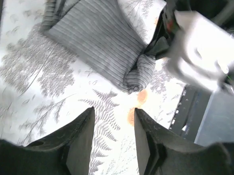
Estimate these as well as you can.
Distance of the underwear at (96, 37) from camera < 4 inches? no
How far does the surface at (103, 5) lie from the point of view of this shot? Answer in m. 0.257 metres
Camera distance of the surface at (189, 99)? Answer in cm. 42.1 centimetres
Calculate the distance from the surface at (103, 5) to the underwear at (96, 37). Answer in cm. 4.9 centimetres
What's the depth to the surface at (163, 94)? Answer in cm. 36.4 centimetres
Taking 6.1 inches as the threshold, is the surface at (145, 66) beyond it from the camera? yes
